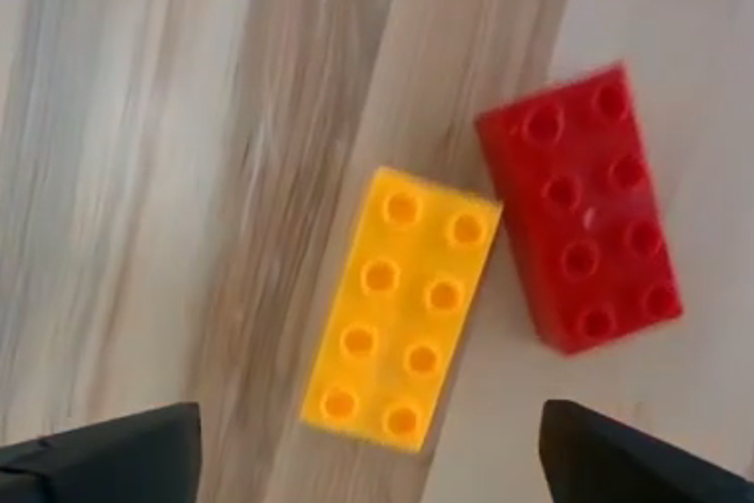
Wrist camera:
**What is the distance that the fingertips are from the red block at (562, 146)?
[A] 18 cm
[B] 39 cm
[C] 4 cm
[D] 9 cm**
D

